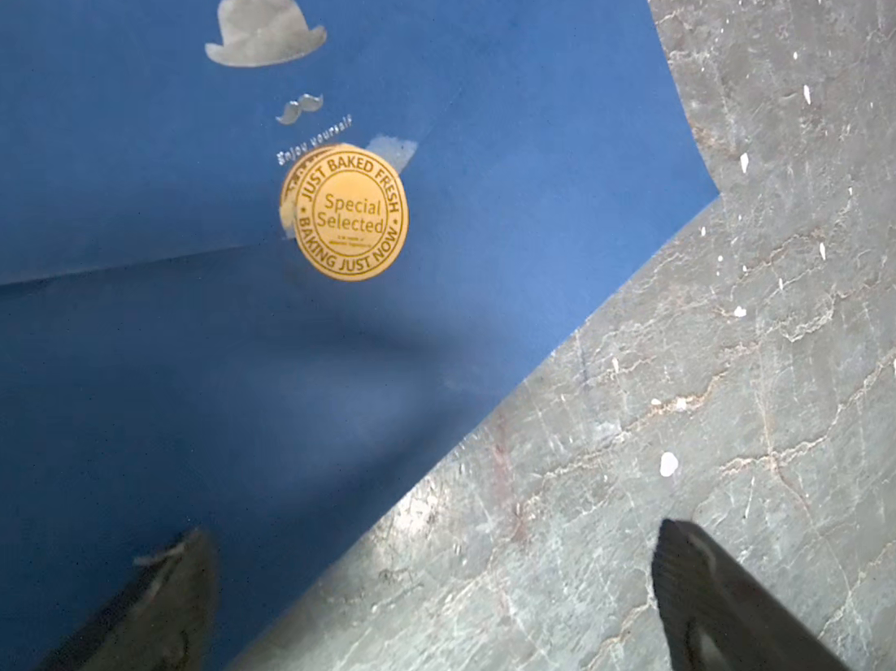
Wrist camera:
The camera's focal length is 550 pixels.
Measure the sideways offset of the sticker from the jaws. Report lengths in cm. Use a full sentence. Compared with the fingertips, the sticker sits off to the side by 1.9 centimetres left.
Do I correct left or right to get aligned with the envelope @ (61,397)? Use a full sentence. To reach the envelope, the hand has to go left.
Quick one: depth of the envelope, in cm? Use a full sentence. The envelope has a depth from the camera of 8.7 centimetres.
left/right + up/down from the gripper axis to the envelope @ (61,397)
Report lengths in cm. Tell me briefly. It's 6.0 centimetres left and 3.0 centimetres up.
